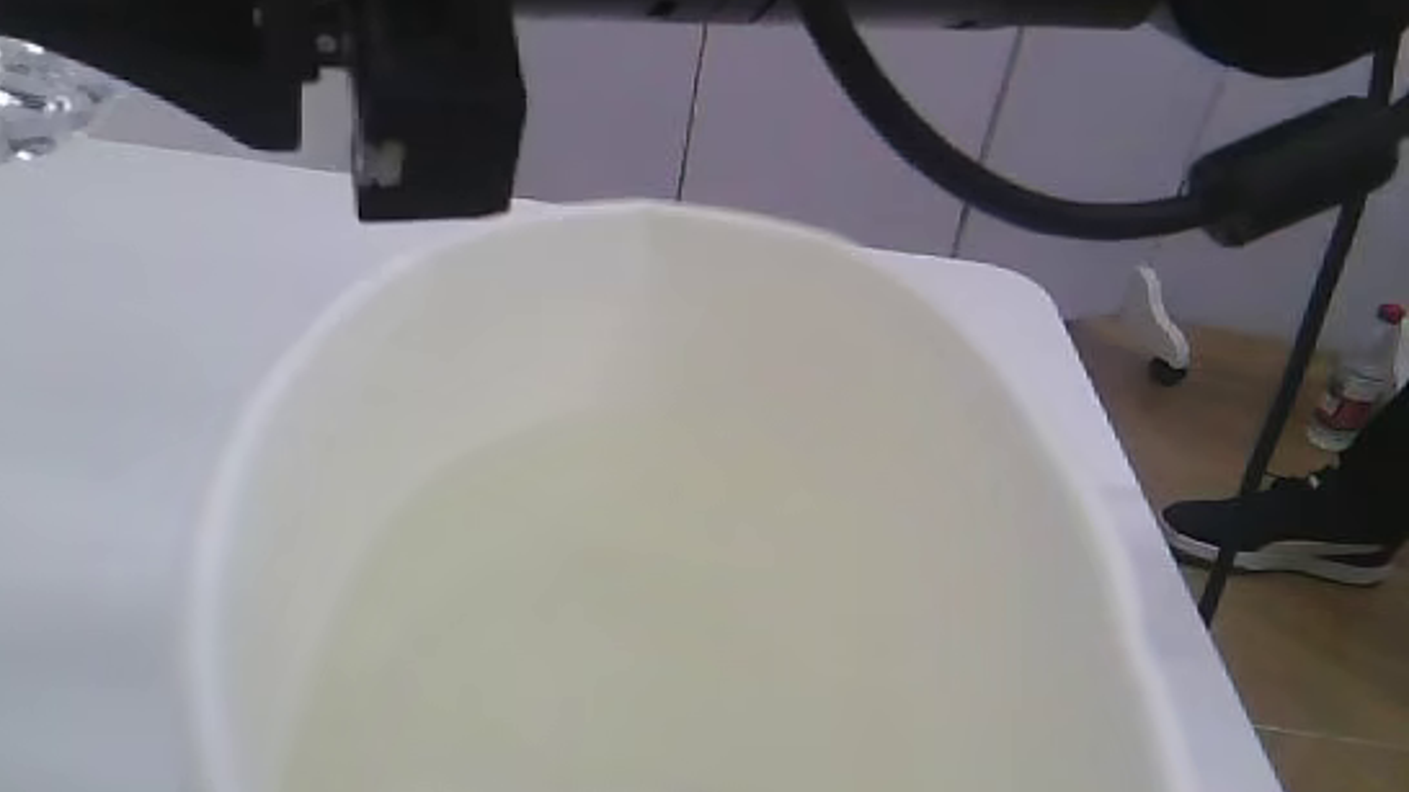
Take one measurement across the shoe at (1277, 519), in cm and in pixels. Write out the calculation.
Real size ≈ 27.5 cm
Edges: (1171, 506), (1365, 530)
Size in the image = √((1365 - 1171)² + (530 - 506)²) = 195 px
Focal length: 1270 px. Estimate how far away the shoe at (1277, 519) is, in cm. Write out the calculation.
Distance from the camera = focal length · real size / size in the image = 1270 · 27.5 / 195 = 179.1 cm
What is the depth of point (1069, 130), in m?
1.899
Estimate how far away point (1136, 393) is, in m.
2.134
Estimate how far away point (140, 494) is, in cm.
35.8
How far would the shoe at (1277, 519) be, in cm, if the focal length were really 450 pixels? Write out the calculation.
Distance from the camera = focal length · real size / size in the image = 450 · 27.5 / 195 = 63.5 cm
